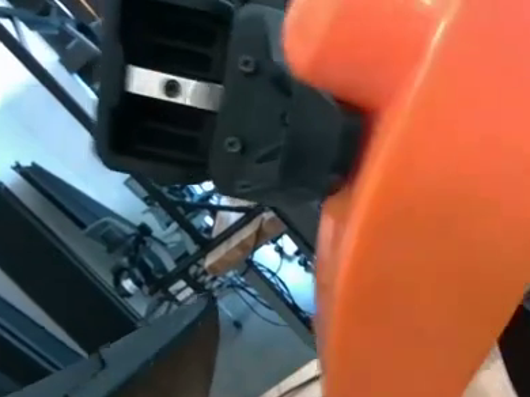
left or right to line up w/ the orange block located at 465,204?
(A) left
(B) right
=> B
